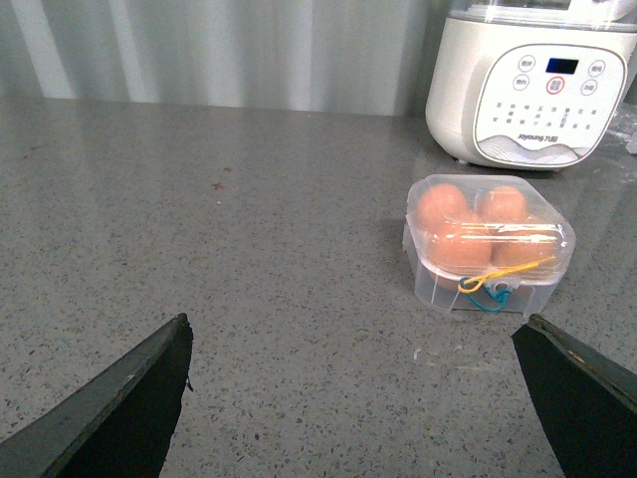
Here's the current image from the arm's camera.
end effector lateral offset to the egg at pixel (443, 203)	Right by 8.0 cm
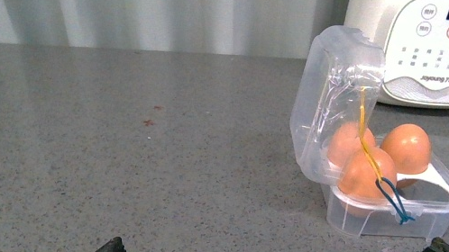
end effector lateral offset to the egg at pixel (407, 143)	Right by 12.7 cm
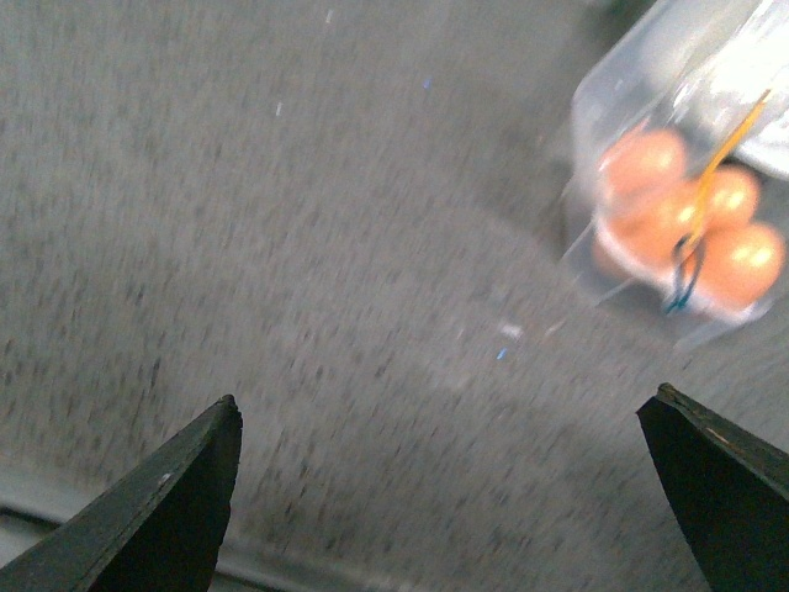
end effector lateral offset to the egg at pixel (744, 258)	Right by 14.8 cm
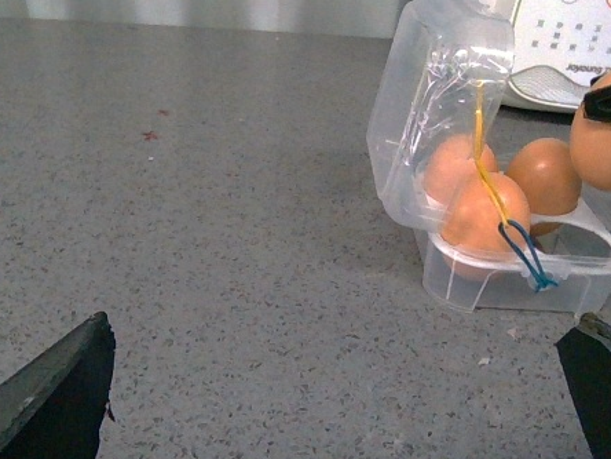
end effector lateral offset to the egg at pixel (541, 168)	Right by 12.4 cm
